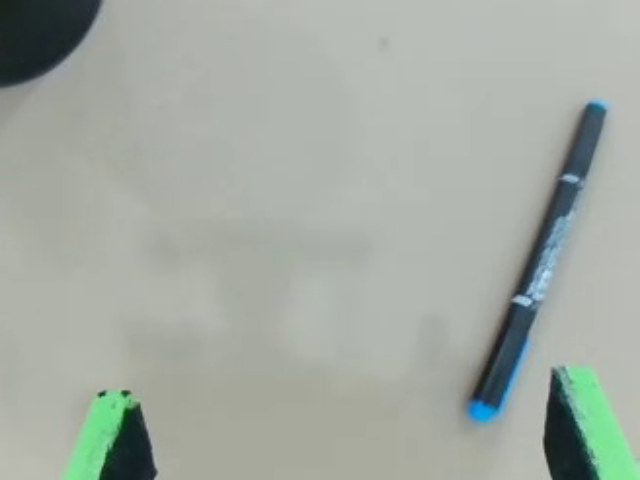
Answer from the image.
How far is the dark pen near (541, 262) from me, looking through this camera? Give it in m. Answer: Looks like 0.257 m.
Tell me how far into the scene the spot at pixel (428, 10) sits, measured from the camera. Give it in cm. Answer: Around 26.9 cm.
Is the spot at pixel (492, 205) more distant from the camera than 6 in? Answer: Yep.
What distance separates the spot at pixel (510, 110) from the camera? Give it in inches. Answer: Around 10.6 in.
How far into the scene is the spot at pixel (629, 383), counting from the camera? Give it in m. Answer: I'd say 0.265 m.
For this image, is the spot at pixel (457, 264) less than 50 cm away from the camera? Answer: Yep.
